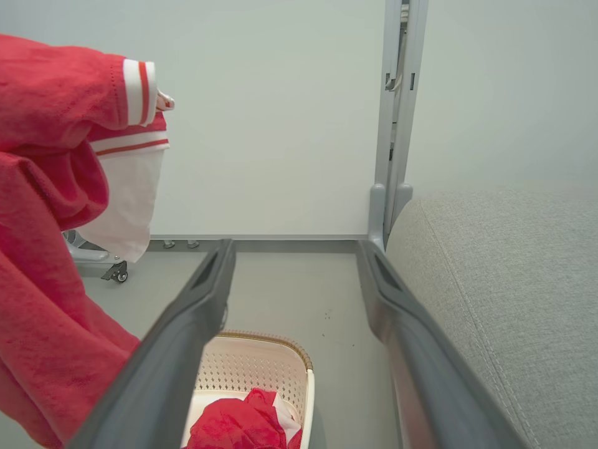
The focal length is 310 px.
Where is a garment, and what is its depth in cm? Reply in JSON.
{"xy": [250, 423], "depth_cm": 48.4}
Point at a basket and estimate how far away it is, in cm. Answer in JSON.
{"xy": [250, 360], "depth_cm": 53.6}
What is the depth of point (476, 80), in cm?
65.9
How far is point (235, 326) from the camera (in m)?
0.728
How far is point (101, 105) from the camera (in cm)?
15.7
